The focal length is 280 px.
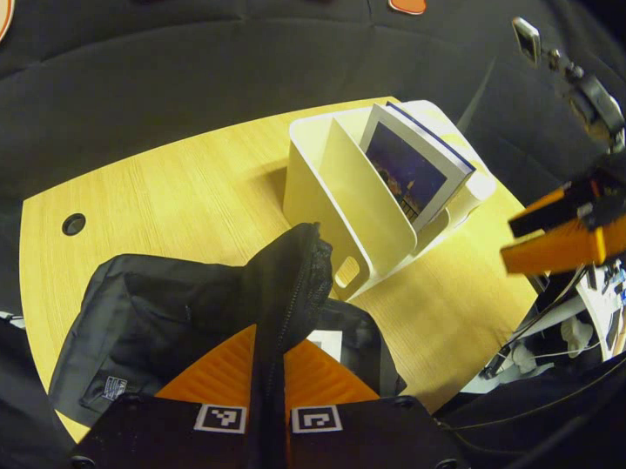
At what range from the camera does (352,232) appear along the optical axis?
1.054 feet

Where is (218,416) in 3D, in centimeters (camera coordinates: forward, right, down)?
(6.3, -2.5, 6.3)

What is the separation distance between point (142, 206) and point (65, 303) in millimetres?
251

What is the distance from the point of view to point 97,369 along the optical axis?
213mm

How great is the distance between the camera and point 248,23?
13.20 inches

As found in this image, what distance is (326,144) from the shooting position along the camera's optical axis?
42.6 cm

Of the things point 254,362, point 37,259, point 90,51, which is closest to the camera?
point 254,362

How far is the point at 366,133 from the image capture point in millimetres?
388

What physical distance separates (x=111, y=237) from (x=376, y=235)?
45.0cm

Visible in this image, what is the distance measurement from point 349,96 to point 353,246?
59.6 cm

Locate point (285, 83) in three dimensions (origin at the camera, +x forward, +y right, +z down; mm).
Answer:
(544, -48, -386)

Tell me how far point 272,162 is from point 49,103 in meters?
0.461

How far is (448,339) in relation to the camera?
0.424m

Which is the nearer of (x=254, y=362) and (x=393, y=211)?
(x=254, y=362)

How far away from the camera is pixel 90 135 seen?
36.8 cm

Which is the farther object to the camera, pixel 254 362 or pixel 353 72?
pixel 353 72

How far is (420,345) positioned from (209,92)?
65.3 centimetres

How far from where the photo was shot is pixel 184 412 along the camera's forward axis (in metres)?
0.061

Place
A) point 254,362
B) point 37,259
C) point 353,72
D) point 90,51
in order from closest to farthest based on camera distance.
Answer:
point 254,362 → point 90,51 → point 37,259 → point 353,72

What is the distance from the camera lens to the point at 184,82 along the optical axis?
1.295ft

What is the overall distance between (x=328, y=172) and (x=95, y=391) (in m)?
0.499

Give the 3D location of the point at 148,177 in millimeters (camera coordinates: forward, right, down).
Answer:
(478, -328, -131)

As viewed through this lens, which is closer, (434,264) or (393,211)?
(393,211)
